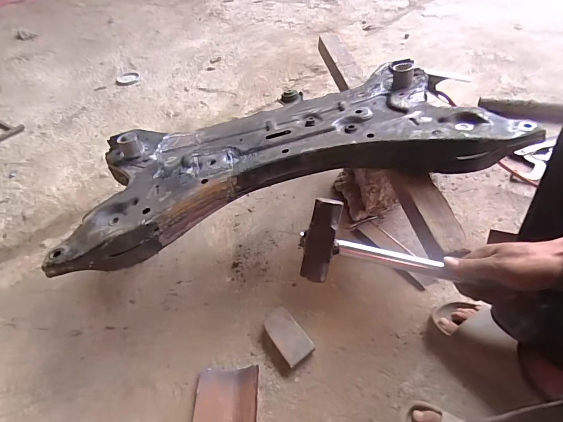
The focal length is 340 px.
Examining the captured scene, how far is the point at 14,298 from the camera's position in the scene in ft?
2.541

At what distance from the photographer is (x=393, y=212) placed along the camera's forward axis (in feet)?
2.823

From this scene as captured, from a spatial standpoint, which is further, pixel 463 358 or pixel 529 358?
pixel 463 358

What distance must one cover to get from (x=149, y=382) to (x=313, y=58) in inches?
55.43

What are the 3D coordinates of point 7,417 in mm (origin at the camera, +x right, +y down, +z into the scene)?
(-479, 361, 602)

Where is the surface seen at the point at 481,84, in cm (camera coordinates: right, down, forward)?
(72.7, -45.8, 125.0)

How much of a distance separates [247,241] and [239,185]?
0.242 meters

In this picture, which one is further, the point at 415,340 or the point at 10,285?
the point at 10,285

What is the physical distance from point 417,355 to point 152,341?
50.4 cm

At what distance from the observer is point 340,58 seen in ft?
3.380

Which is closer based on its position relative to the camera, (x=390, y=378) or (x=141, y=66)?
(x=390, y=378)

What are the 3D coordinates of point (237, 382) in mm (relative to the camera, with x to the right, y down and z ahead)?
(-78, 302, 607)

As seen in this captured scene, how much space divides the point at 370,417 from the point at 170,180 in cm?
53.6

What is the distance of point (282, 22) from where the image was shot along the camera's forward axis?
1.887m

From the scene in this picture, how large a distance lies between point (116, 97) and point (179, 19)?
2.629 feet

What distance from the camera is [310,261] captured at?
448 millimetres

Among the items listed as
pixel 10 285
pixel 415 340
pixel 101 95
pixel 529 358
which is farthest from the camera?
pixel 101 95

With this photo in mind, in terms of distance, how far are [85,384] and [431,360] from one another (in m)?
0.632

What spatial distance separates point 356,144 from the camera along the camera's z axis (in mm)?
635

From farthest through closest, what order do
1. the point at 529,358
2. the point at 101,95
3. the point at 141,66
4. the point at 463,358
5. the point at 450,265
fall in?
the point at 141,66
the point at 101,95
the point at 463,358
the point at 529,358
the point at 450,265

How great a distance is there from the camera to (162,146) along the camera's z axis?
75.1cm

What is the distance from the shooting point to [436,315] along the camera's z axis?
0.642m

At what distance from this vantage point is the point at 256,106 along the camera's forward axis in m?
1.280
